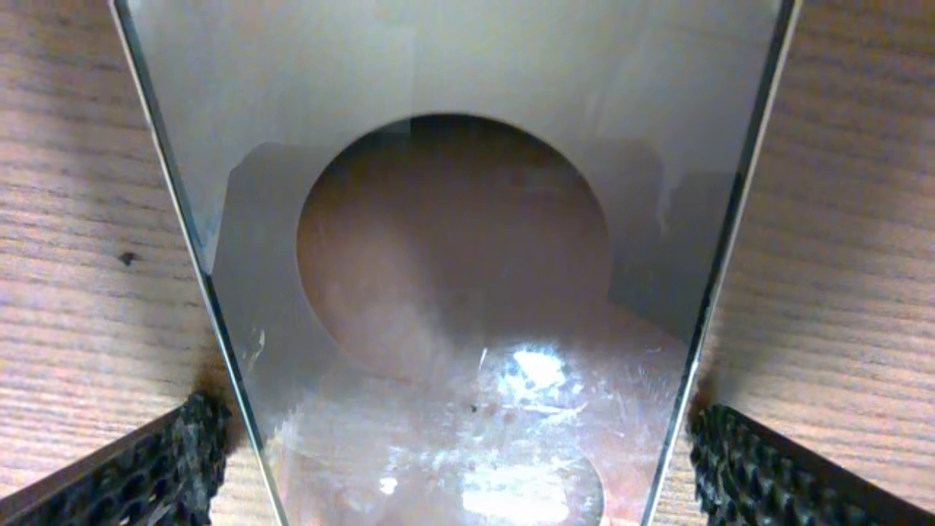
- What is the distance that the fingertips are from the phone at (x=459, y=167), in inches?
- It measures 2.1 inches.
